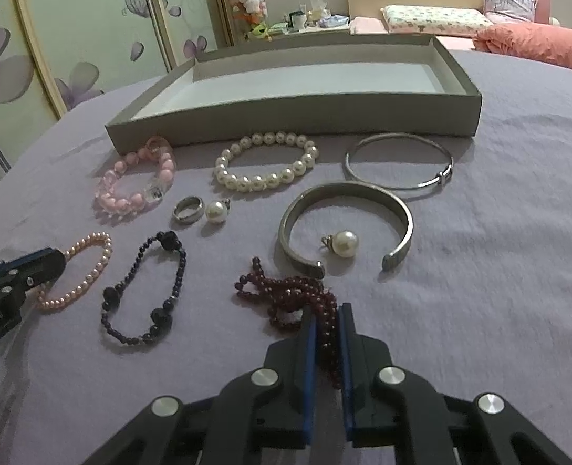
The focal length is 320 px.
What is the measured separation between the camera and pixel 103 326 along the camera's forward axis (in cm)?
15.0

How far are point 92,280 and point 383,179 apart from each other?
0.190 metres

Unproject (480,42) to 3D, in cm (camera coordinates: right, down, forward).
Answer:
(84.6, -87.5, 108.0)

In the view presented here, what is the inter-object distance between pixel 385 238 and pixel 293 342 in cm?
7.9

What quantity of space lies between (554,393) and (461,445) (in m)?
0.065

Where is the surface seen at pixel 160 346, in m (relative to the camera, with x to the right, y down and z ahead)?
(-0.060, 0.052, 0.137)

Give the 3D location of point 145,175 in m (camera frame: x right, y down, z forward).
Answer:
(-0.114, -0.046, 0.241)

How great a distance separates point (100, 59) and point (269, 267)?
1258 mm

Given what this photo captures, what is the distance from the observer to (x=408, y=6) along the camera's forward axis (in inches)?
61.86

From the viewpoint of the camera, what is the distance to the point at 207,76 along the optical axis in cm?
38.9

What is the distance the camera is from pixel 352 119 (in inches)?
8.32

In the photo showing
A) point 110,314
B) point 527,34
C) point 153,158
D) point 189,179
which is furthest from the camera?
point 527,34

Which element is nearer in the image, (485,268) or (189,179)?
(485,268)

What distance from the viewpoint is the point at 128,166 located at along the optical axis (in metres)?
0.259

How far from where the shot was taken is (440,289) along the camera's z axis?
127 mm

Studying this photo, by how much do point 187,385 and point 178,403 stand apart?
6.0 cm

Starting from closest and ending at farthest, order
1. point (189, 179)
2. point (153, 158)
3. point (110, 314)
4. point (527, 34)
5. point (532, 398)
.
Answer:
point (532, 398) < point (110, 314) < point (189, 179) < point (153, 158) < point (527, 34)

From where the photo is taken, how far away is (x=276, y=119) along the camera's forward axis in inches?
8.78

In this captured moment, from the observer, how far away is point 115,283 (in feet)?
0.554

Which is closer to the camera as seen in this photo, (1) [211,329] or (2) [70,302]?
(1) [211,329]

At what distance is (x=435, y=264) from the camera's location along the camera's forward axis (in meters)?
0.137

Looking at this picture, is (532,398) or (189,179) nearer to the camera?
(532,398)

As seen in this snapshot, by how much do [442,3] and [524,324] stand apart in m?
2.229
